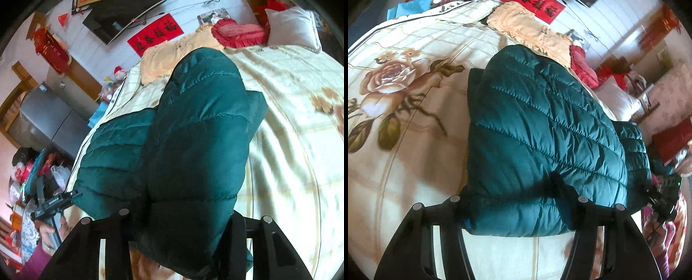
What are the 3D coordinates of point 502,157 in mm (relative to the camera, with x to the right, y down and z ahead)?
(-14, 13, 102)

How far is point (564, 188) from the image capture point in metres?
0.10

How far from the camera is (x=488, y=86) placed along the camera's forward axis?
12.4 centimetres

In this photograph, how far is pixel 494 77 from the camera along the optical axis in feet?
0.42

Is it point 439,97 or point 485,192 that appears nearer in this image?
point 485,192

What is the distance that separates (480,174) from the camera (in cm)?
9.6

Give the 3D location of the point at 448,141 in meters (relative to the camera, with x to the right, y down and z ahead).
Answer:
(-0.096, 0.001, 0.162)

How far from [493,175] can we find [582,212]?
0.221ft

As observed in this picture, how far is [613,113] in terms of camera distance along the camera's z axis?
0.79 m

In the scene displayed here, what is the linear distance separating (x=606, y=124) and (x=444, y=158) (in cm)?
25.0

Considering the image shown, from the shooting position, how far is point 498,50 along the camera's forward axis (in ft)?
1.20

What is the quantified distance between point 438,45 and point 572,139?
0.39m

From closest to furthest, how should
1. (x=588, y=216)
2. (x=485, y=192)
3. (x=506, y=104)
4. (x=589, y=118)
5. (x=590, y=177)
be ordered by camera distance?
(x=588, y=216)
(x=485, y=192)
(x=506, y=104)
(x=590, y=177)
(x=589, y=118)

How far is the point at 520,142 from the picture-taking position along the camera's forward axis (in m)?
0.11

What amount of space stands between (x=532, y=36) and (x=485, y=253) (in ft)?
3.28

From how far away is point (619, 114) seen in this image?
2.569ft

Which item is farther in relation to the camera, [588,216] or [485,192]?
[485,192]

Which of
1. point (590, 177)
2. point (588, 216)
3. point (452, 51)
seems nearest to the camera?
point (588, 216)

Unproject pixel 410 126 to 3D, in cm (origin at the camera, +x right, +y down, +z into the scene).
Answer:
(-15.0, -2.0, 13.9)

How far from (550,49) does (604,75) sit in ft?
2.37

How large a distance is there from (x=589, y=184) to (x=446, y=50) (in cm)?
40.2

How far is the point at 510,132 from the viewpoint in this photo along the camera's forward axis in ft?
0.36

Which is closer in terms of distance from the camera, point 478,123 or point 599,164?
point 478,123
